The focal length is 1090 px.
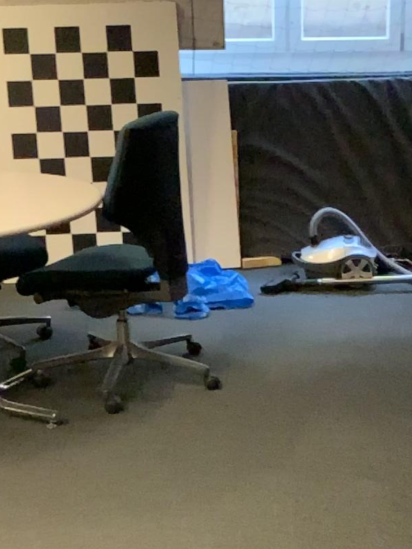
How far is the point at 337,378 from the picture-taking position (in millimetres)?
3984

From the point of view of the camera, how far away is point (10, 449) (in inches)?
138

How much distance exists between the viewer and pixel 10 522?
9.96ft

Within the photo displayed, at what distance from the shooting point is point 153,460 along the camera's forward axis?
338 centimetres

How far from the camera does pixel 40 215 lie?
3617mm

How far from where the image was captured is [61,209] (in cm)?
362

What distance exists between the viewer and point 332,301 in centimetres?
485
